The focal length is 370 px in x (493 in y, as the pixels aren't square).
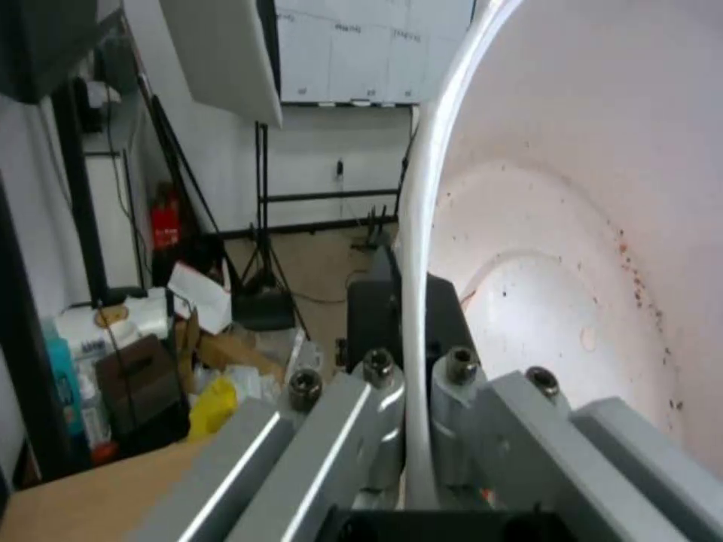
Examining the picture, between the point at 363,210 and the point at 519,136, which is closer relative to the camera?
the point at 519,136

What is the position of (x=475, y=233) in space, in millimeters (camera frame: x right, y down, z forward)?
(63, -16, 200)

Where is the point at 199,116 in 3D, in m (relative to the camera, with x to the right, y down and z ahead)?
(-1.122, -0.823, 2.570)

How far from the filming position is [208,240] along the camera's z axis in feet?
8.181

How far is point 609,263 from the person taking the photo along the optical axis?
8.29 inches

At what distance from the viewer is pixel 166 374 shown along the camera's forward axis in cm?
85.6

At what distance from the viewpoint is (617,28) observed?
0.542ft

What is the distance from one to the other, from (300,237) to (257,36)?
193.8 cm

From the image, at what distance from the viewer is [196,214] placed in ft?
8.457

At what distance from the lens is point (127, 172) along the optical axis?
1.502m

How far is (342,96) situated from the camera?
2.785m

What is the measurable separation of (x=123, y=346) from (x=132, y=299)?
20.5 cm

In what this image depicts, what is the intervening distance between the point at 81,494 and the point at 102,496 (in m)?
0.029

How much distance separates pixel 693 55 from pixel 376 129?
3094mm

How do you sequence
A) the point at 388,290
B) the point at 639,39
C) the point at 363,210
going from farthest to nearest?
the point at 363,210
the point at 639,39
the point at 388,290

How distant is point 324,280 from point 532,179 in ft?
8.330

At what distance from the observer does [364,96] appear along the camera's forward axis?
287.2 centimetres

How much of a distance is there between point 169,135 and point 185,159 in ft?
0.463

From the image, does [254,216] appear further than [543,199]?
Yes

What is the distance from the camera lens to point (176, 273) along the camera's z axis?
1.710 metres

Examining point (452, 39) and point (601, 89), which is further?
point (452, 39)

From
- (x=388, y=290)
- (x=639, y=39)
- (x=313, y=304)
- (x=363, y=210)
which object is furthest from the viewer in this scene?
(x=363, y=210)

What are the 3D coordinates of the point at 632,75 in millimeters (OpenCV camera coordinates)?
(133, -72, 177)
